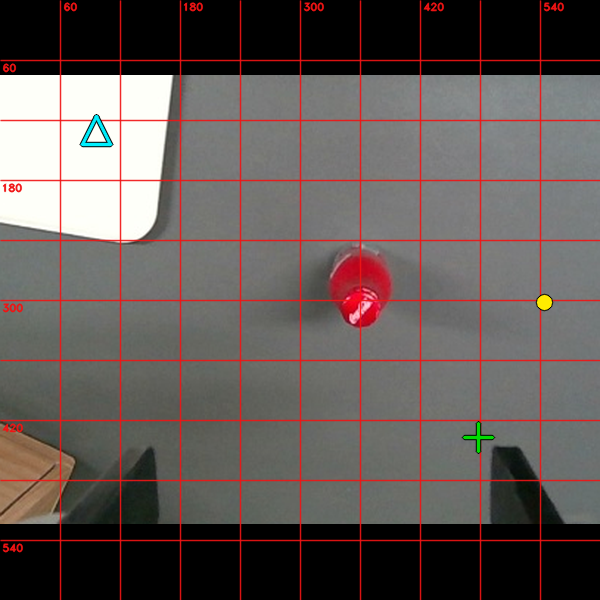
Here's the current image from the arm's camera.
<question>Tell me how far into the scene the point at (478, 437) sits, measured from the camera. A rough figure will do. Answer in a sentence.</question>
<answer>The depth is 23in.</answer>
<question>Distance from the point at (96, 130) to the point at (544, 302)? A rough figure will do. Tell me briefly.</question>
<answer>19in</answer>
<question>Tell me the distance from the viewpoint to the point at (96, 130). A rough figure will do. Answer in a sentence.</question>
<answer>I'd say 22in.</answer>
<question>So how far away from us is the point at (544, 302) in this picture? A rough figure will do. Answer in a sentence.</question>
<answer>I'd estimate 22in.</answer>
